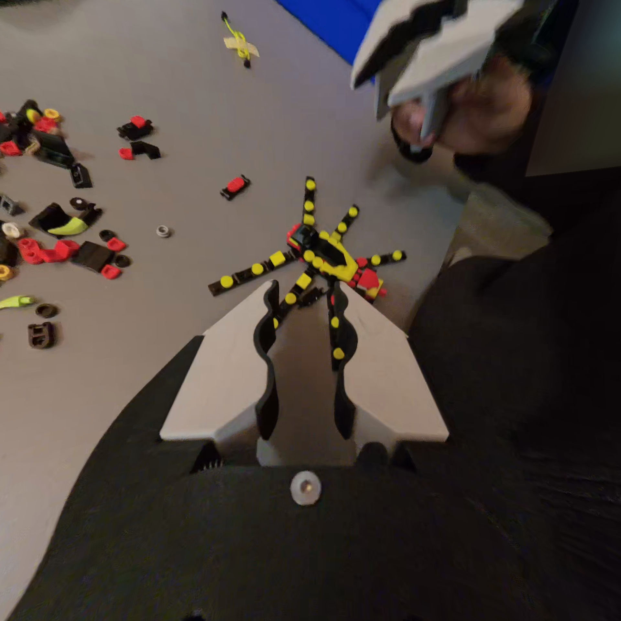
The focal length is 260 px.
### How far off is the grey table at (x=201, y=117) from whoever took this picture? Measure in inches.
8.9 inches

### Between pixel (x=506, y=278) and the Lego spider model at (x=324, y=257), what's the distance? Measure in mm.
156 millimetres

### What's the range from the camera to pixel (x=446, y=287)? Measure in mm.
239 millimetres

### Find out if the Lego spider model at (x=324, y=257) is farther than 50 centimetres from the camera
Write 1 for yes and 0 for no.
0

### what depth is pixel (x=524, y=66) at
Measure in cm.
139.9 centimetres

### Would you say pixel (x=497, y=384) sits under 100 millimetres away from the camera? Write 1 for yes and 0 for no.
0

